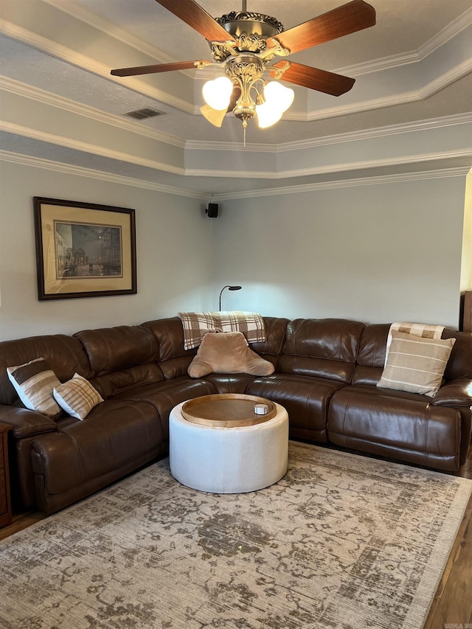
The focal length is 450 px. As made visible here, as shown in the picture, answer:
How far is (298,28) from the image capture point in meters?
1.74

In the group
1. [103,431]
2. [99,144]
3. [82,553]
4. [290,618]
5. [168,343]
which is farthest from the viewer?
[168,343]

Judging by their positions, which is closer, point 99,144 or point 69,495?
point 69,495

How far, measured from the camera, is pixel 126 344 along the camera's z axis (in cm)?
392

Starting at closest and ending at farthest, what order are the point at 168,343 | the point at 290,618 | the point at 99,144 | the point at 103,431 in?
the point at 290,618 < the point at 103,431 < the point at 99,144 < the point at 168,343

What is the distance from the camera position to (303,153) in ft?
13.9

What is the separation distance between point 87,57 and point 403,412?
3.05 metres

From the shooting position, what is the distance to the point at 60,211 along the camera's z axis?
3748 mm

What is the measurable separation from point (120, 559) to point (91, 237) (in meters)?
2.70

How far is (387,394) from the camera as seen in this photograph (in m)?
3.58

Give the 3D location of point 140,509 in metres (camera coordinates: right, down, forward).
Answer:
(-0.57, 1.17, 2.71)

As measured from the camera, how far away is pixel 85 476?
2752 mm

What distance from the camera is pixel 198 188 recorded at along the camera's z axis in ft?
16.1

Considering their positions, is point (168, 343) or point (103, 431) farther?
point (168, 343)

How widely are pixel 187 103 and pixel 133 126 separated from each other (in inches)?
24.1

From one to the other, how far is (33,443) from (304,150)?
10.9 feet

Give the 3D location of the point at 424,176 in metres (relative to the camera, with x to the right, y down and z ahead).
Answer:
(1.72, -1.26, 4.11)

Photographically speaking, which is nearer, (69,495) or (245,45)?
(245,45)

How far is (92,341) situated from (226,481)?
1.63 m

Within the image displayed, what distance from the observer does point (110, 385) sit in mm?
3678

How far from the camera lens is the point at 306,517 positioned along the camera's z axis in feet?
8.62

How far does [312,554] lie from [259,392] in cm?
173

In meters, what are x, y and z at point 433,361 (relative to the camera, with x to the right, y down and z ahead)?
(1.58, 0.38, 3.60)
